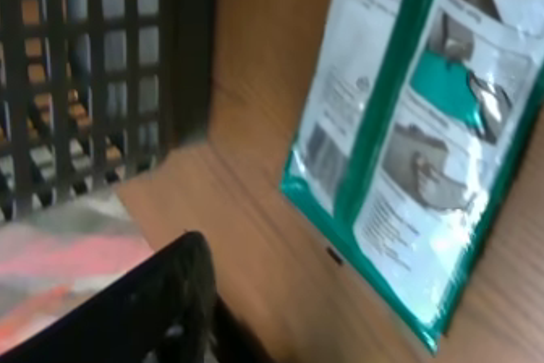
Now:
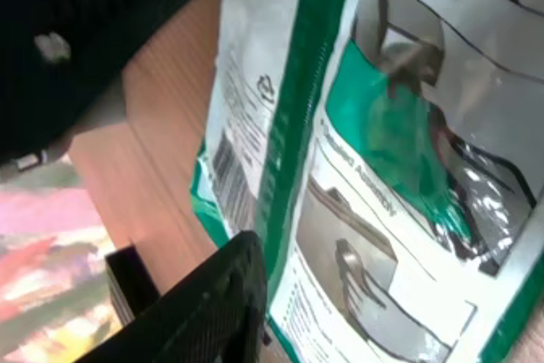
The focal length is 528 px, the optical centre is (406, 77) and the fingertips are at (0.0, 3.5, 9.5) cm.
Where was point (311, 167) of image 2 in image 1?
[397, 118]
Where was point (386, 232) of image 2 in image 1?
[443, 138]
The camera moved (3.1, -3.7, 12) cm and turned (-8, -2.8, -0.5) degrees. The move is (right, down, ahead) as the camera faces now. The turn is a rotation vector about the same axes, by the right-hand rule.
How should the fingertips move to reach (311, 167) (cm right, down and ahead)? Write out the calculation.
In image 1: (397, 118)
Lens distortion: small
Without the rotation = (397, 118) rotated by (8, 2.8, 0.5) degrees = (423, 44)
Disparity in y = 44 - 167 = -123 px
Pixels from centre = 44 - 77 = -33 px
Depth = (focal length * move down - pixels from centre * move ahead) / disparity = (528 * (-3.7) - (-33) * 12) / (-123) = (-1953.6 - (-396)) / (-123) = -1557.6 / (-123) = 12.7 cm
Right of the camera = (x - centre x) * depth / focal length = (311 - 406) * 12.7 / 528 = -2.3 cm
Down from the camera = (y - centre y) * depth / focal length = (167 - 77) * 12.7 / 528 = 2.2 cm
From the fingertips = (right, down, depth) - fingertips = (-2.3, 2.2, 12.7) - (0.0, 3.5, 9.5) = (-2.3, -1.3, 3.2) cm
Between the fingers? no
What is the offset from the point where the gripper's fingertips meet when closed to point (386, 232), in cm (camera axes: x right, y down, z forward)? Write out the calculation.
In image 1: (443, 138)
Lens distortion: small
Without the rotation = (443, 138) rotated by (8, 2.8, 0.5) degrees = (469, 65)
Disparity in y = 65 - 232 = -167 px
Pixels from centre = 65 - 77 = -12 px
Depth = (focal length * move down - pixels from centre * move ahead) / disparity = (528 * (-3.7) - (-12) * 12) / (-167) = (-1953.6 - (-144)) / (-167) = -1809.6 / (-167) = 10.8 cm
Right of the camera = (x - centre x) * depth / focal length = (386 - 406) * 10.8 / 528 = -0.4 cm
Down from the camera = (y - centre y) * depth / focal length = (232 - 77) * 10.8 / 528 = 3.2 cm
From the fingertips = (right, down, depth) - fingertips = (-0.4, 3.2, 10.8) - (0.0, 3.5, 9.5) = (-0.4, -0.3, 1.3) cm
Between the fingers? maybe
